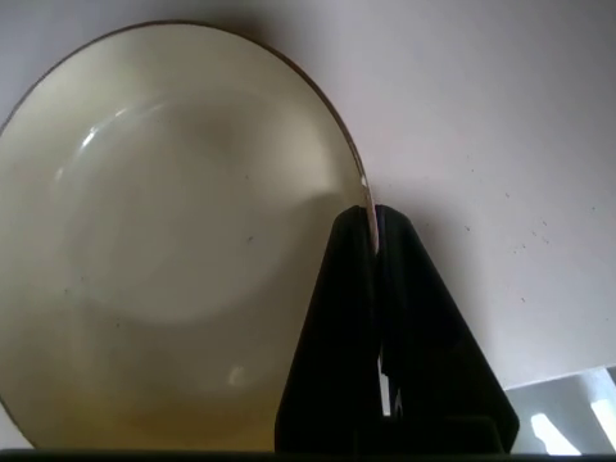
What's the distance to the plate at (150, 220) from the camera position?
(A) 26.0 cm
(B) 17.6 cm
-> (B)
What's the camera's distance to the surface at (184, 214)?
(A) 17.4 cm
(B) 26.8 cm
-> (A)
If you stretched a string from the plate at (150, 220) straight to the surface at (137, 252), how long would it be?
(A) 2.8 cm
(B) 11.3 cm
(C) 1.4 cm
(D) 5.7 cm
-> (C)
The surface at (137, 252) is how far from the camera?
(A) 17.7 cm
(B) 9.7 cm
(C) 2.9 cm
(D) 5.3 cm
-> (A)
Report the depth value at the surface at (161, 285).
(A) 17.6 cm
(B) 9.7 cm
-> (A)
Find the distance between the surface at (127, 312) and the camera.
(A) 30.3 cm
(B) 88.8 cm
(C) 17.7 cm
(D) 51.8 cm
-> (C)
